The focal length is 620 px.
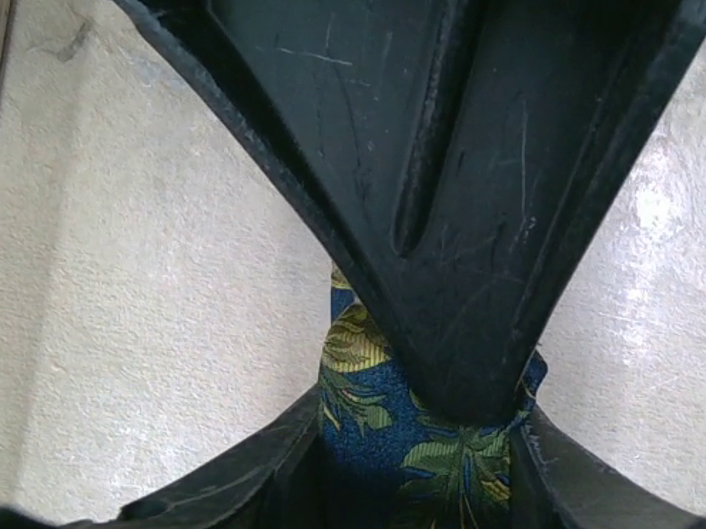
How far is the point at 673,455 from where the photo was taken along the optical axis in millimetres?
145

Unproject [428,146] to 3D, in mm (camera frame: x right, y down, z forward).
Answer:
(10, -15, 79)

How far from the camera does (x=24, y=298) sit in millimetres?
165

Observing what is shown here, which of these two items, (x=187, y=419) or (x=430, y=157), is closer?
(x=430, y=157)

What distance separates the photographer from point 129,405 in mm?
161

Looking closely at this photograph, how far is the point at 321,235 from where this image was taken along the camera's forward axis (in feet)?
0.31

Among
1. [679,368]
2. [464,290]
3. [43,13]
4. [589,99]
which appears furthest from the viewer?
[43,13]

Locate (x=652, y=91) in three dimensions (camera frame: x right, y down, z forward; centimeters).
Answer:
(3.2, -1.9, 6.2)

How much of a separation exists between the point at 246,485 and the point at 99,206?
0.10m

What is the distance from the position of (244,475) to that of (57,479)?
9.6cm

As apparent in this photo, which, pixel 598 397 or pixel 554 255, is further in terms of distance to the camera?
pixel 598 397

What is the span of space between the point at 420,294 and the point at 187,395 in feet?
0.29

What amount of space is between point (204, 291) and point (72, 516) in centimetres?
6.4

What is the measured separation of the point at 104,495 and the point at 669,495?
141 mm

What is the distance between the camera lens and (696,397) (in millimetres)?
145

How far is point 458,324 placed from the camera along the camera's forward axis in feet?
0.30

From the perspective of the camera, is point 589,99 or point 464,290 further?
point 464,290

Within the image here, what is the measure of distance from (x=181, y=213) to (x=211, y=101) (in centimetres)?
8.2

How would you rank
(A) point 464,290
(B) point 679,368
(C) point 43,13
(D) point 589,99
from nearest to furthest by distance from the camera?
(D) point 589,99 < (A) point 464,290 < (B) point 679,368 < (C) point 43,13

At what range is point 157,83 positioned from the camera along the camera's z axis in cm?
16.5

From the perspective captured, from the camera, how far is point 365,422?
107 millimetres

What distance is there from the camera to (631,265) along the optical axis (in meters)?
0.15

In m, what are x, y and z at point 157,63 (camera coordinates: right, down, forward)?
(-0.048, -0.050, 0.165)
